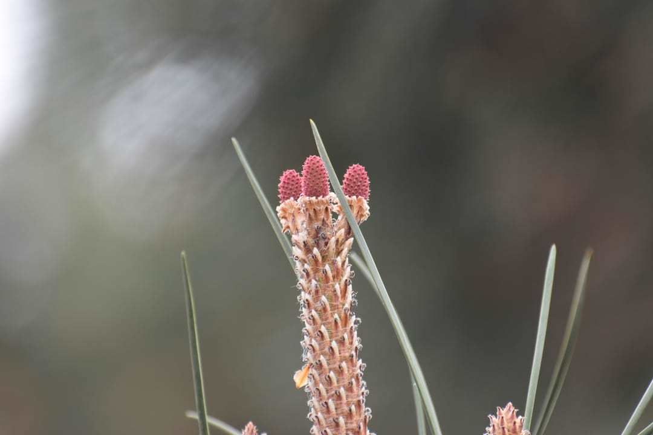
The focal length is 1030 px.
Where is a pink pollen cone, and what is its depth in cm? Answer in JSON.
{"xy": [314, 177], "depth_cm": 19.1}
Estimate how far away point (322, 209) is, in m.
0.193
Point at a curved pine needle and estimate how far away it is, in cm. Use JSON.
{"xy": [265, 204], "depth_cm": 21.9}
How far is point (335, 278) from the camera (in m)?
0.191
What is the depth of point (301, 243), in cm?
19.1
